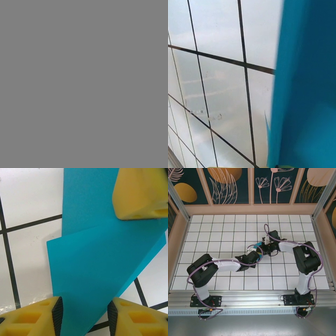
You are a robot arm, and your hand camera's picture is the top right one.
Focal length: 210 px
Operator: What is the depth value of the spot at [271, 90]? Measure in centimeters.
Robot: Approximately 15.3 centimeters.
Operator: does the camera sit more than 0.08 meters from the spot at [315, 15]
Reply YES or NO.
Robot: YES.
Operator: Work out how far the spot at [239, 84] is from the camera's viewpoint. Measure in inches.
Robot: Approximately 7.5 inches.
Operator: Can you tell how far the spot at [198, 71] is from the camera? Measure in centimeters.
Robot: Approximately 26.6 centimeters.
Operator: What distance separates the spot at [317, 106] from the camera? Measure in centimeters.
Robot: Approximately 11.5 centimeters.
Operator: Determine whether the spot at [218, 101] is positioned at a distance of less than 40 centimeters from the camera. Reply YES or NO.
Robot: YES.
